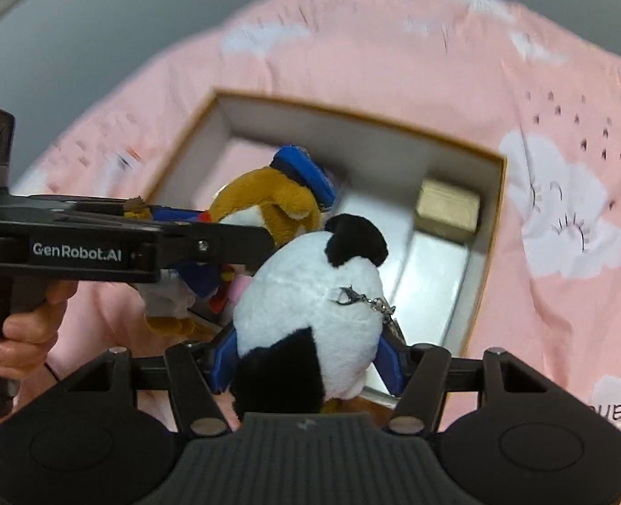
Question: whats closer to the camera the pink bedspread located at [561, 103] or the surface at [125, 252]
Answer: surface at [125, 252]

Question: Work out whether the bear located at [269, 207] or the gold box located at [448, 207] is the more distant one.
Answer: gold box

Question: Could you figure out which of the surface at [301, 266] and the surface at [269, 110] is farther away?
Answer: surface at [269, 110]

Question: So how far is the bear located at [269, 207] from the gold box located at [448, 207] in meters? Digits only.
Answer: 0.177

